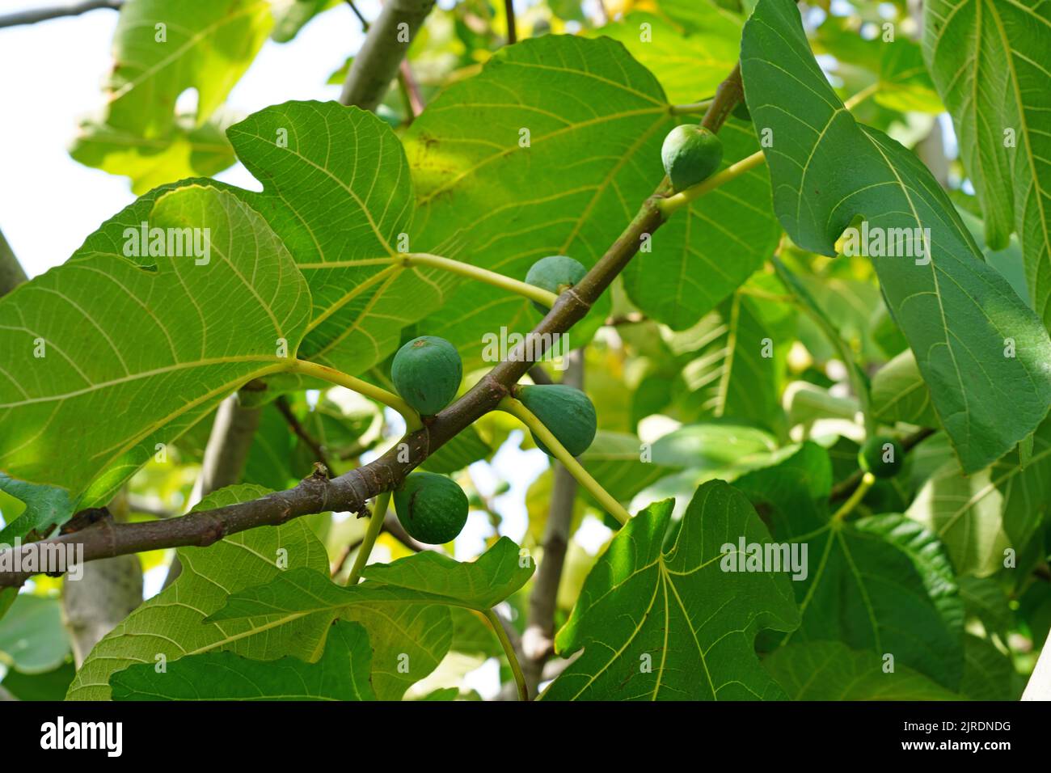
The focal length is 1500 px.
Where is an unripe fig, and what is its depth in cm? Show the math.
Position in the image: (561, 416)
Edge pixels: (524, 386), (591, 443)
Apparent size = sqrt((591 - 524)**2 + (443 - 386)**2) = 88 px
Physical size ~ 3.5 cm
Depth = focal length * physical size / apparent size = 1500 * 3.5 / 88 = 59.7 cm
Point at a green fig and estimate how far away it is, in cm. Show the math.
Position in the image: (427, 373)
Edge pixels: (427, 335), (427, 416)
Apparent size = 416 - 335 = 81 px
Physical size ~ 3.0 cm
Depth = focal length * physical size / apparent size = 1500 * 3.0 / 81 = 55.6 cm
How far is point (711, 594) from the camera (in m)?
0.611
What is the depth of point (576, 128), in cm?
77.8
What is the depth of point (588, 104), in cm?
77.2
